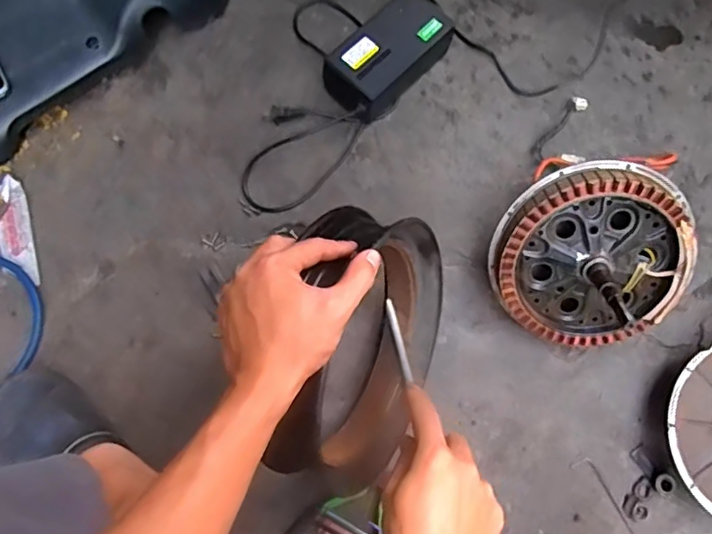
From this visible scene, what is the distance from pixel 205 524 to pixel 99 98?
63.1 centimetres

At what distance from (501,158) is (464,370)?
284mm

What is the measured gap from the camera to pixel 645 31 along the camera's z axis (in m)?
0.77

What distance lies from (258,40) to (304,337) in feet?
1.75

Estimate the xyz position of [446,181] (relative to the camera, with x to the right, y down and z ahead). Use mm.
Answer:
(118, -111, 737)

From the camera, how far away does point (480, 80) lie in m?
0.77

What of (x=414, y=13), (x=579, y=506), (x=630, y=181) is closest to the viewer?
(x=630, y=181)

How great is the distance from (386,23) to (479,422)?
50.3 cm

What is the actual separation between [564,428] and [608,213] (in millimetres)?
262

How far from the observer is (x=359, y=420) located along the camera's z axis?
0.60 m

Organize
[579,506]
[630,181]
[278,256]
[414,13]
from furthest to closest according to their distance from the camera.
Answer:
[414,13]
[579,506]
[630,181]
[278,256]

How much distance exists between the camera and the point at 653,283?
618 mm

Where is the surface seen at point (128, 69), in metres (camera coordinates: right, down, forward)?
(-0.304, -0.263, 0.777)

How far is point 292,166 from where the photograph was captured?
0.74m

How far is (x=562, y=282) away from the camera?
628mm

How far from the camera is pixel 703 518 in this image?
24.94 inches

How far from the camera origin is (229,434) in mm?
361

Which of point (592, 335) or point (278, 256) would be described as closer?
point (278, 256)

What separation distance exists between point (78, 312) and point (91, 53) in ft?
1.08

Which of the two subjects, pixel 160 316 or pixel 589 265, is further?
pixel 160 316

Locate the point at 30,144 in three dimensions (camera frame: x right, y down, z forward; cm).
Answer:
(-42.2, -15.9, 75.4)

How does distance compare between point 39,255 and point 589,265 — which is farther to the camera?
point 39,255

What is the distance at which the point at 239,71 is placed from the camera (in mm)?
772
